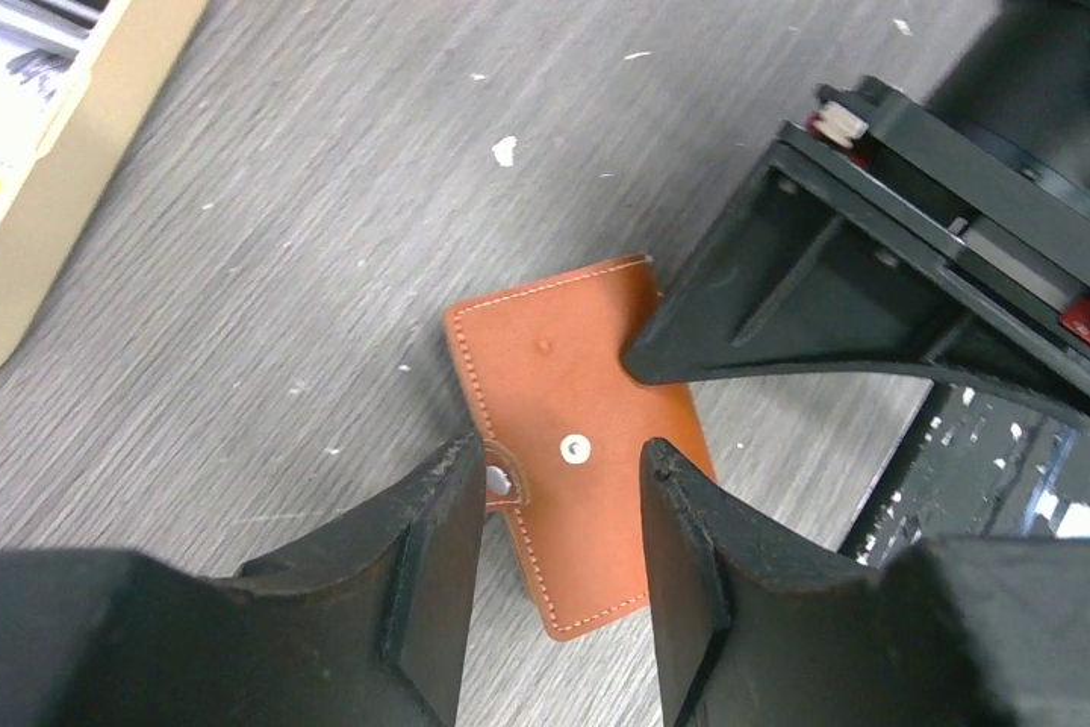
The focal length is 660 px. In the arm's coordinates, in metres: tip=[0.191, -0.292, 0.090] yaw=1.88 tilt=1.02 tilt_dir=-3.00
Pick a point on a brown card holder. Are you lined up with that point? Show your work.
Brown card holder: at (568, 417)
Going straight down, the gripper lands at: (524, 446)
Offset right in the image ~ 0.013 m
Offset up in the image ~ 0.008 m
Image right, in the arm's axes = (cos(yaw), sin(yaw)) = (cos(1.88), sin(1.88)) = (-0.304, 0.953)
Image up, in the arm's axes = (-sin(yaw), cos(yaw)) = (-0.953, -0.304)
Move = offset right * image right + offset up * image up = 0.013 * (-0.304, 0.953) + 0.008 * (-0.953, -0.304) = (-0.012, 0.010) m
New position = tip + move = (0.191, -0.292) + (-0.012, 0.010) = (0.179, -0.282) m
Distance to move = sqrt((-0.012)**2 + 0.010**2) = 0.016 m
Lined up (within 0.02 m)? 0.016 < 0.02, so yes
